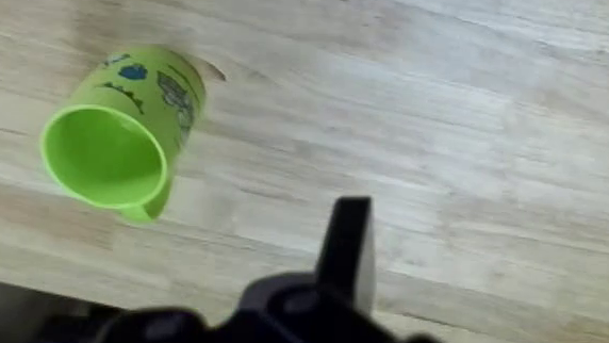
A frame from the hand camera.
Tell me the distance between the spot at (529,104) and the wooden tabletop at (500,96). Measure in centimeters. Approximately 2.4 centimeters.
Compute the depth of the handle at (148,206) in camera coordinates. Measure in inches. Roughly 25.1 inches.
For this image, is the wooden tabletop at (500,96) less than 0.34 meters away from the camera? no
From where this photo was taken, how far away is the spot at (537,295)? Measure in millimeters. About 700 millimeters from the camera.
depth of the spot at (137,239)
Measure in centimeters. I'd estimate 73.6 centimeters.
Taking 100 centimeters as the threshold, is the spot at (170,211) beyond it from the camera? no
